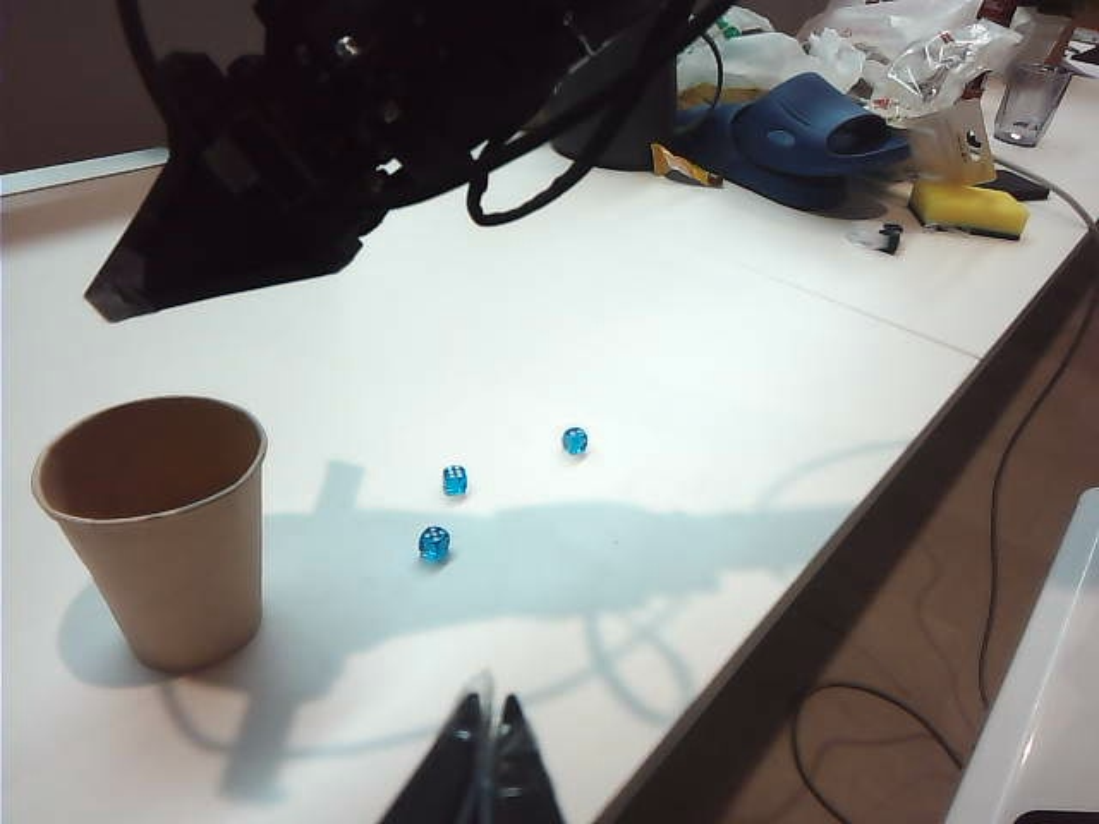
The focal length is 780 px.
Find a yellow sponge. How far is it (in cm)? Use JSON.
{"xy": [972, 206], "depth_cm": 83.6}
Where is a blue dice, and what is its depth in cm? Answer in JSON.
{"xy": [455, 483], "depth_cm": 41.8}
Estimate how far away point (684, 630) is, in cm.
36.2
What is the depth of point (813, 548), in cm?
41.8
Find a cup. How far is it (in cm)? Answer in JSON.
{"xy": [155, 524], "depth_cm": 25.8}
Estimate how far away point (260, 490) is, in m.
0.290
